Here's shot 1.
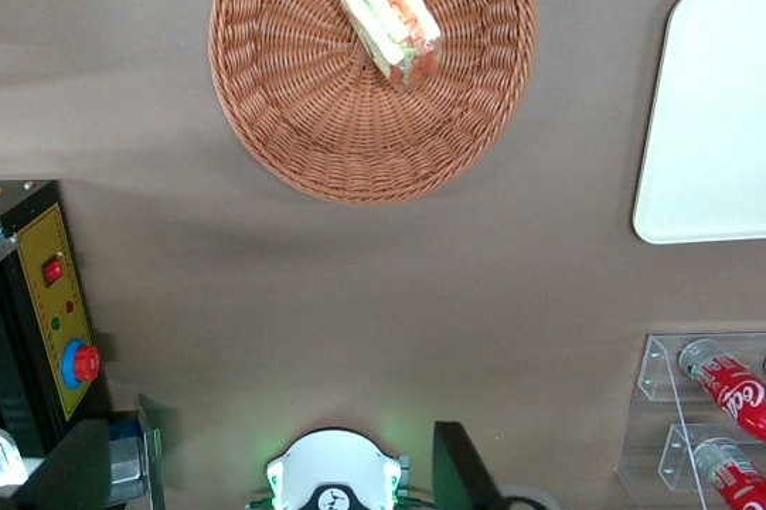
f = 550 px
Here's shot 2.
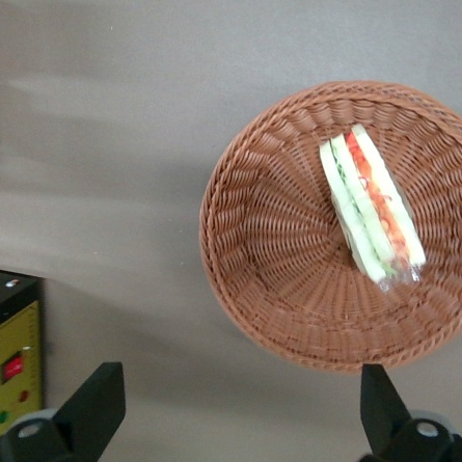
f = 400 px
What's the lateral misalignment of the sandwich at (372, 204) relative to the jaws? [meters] Right: 0.094 m
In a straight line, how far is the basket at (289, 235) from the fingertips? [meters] About 0.276 m
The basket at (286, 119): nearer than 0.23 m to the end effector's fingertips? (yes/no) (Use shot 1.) No
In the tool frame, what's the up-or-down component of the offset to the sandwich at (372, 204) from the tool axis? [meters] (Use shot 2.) Up: 0.053 m
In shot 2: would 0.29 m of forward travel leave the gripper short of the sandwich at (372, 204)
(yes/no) No
